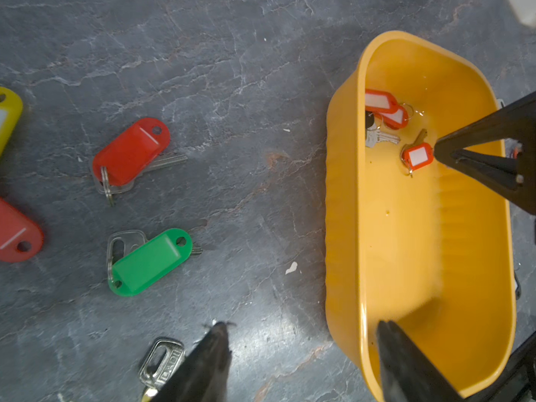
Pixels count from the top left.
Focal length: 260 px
Operator check: the red-tagged key @ (127, 154) left or right of TCP?
In the photo, the red-tagged key @ (127, 154) is found to the left of the gripper.
In the direction the fingers point, how far is the red-tagged key @ (127, 154) ahead of the jaws?
In the gripper's forward direction, the gap from the tips to the red-tagged key @ (127, 154) measures 8.8 cm.
What is the up/down distance the TCP must travel in the tool frame to align with the red-tagged key @ (127, 154)?
In the eye-in-hand camera, the up/down gap between the gripper's aim and the red-tagged key @ (127, 154) is 3.4 cm up.
